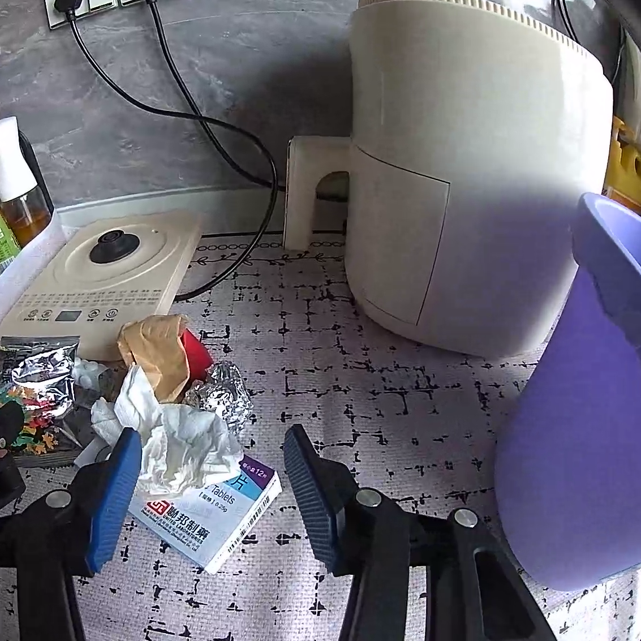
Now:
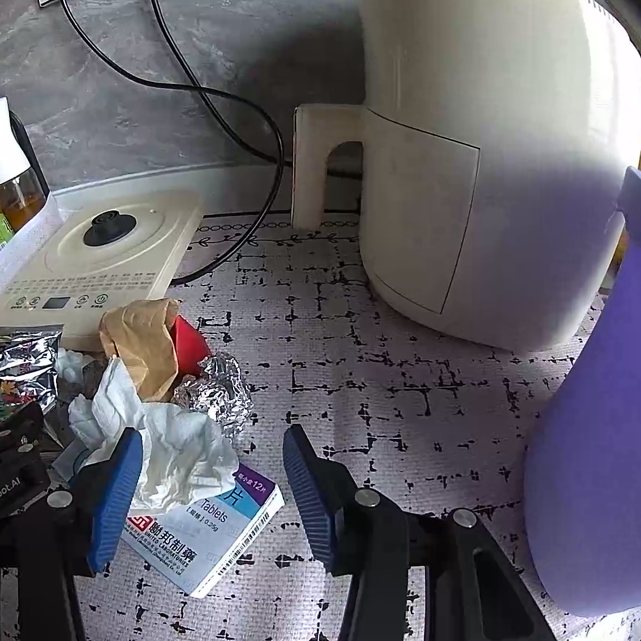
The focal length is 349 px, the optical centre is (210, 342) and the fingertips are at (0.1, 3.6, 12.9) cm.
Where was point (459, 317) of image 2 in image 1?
[434, 328]
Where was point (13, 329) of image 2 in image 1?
[31, 339]
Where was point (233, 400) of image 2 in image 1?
[236, 401]
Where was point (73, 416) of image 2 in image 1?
[95, 417]
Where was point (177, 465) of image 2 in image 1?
[191, 456]
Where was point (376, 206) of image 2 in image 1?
[360, 230]
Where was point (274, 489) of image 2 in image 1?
[273, 475]
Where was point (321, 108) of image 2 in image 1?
[312, 140]
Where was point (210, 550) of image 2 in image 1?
[220, 528]
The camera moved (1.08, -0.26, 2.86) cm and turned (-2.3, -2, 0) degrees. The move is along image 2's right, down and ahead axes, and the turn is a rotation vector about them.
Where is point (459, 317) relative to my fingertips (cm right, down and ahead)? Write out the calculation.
Match in image 1: (434, 328)
Lens distortion: too large to triangulate
Depth ≈ 18.1 cm
Right of the camera ≈ 15.9 cm
Down from the camera ≈ -1.6 cm
Offset = (right, down, depth) − fingertips = (15.9, -1.6, 18.1) − (0.1, 3.6, 12.9) = (15.8, -5.2, 5.2) cm
Is that point where the fingertips would close? no
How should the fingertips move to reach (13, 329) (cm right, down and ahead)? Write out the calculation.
Match in image 1: (31, 339)
Lens distortion: too large to triangulate
Depth ≈ 20.8 cm
Right of the camera ≈ -13.3 cm
Down from the camera ≈ -0.9 cm
Offset = (right, down, depth) − fingertips = (-13.3, -0.9, 20.8) − (0.1, 3.6, 12.9) = (-13.4, -4.5, 7.9) cm
Is that point where the fingertips would close? no
